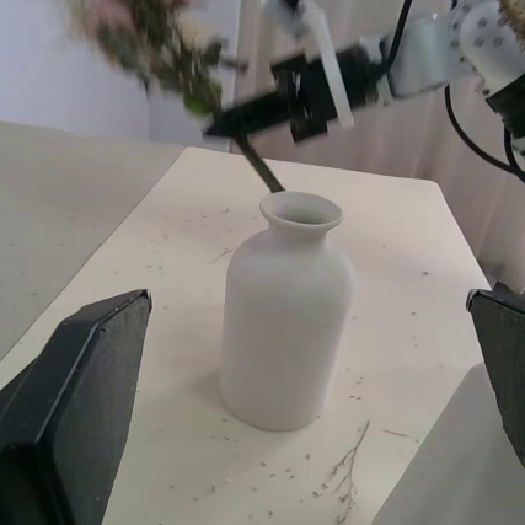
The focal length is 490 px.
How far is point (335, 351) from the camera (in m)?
0.294
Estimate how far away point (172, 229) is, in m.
0.522
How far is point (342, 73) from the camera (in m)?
0.360
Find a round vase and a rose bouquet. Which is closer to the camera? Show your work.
Round vase: at (285, 311), depth ≈ 25.8 cm
Rose bouquet: at (157, 30), depth ≈ 32.8 cm
Depths: 25.8 < 32.8
Closer: round vase
